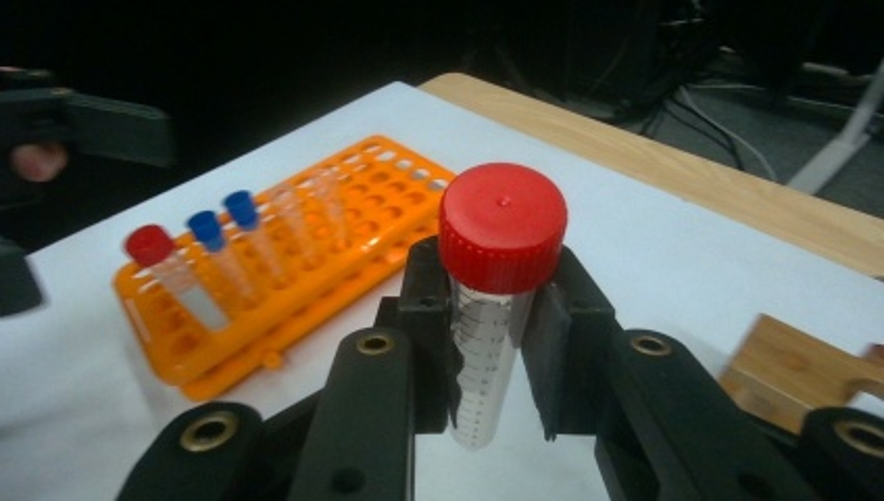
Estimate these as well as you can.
Swiping on a touchscreen showing this image from the blue-capped test tube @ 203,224 straight over to the red cap @ 501,211, would the swipe go right or left?

Right.

Suppose someone insists the blue-capped test tube is not closer to the camera than the red cap @ 501,211. Are they wrong or right?

Right.

Sweeping across the image from its right edge, which of the red cap @ 501,211 or the blue-capped test tube would the gripper draw level with first?

The red cap.

With one ping from a sonar on the camera, would it pick up the echo off the blue-capped test tube after the one off the red cap @ 501,211?

Yes.

